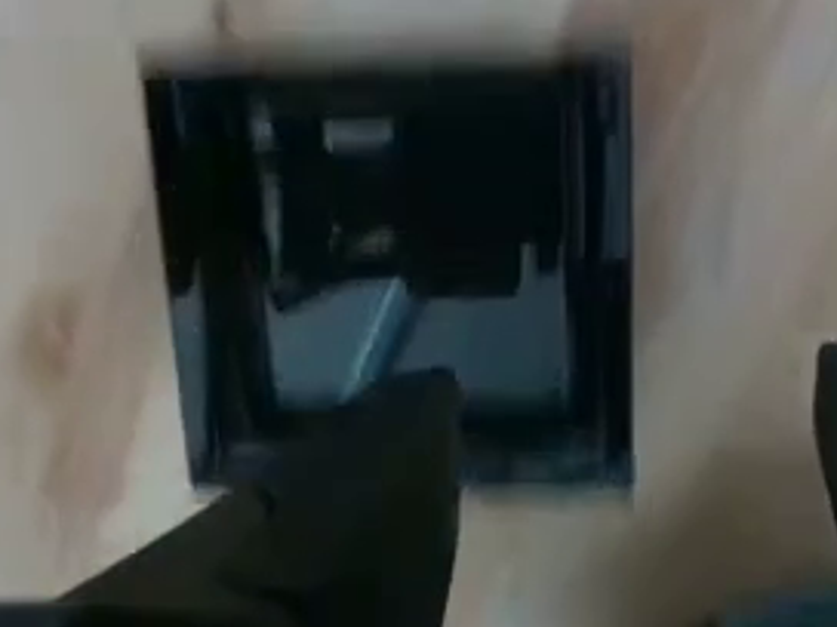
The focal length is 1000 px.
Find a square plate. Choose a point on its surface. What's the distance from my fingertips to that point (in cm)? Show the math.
Where the fingertips would meet: at (629, 380), depth ≈ 11.0 cm
Square plate: at (392, 272), depth ≈ 14.4 cm
Ahead = object depth − fingertip depth = 14.4 − 11.0 = 3.4 cm
Right of the fingertips ≈ -3.1 cm
Down from the fingertips ≈ -1.0 cm
Total distance = √(ahead² + right² + down²) = √(3.4² + (-3.1)² + (-1.0)²) = 4.7 cm
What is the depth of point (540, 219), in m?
0.14
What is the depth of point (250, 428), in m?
0.15
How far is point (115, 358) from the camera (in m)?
0.15
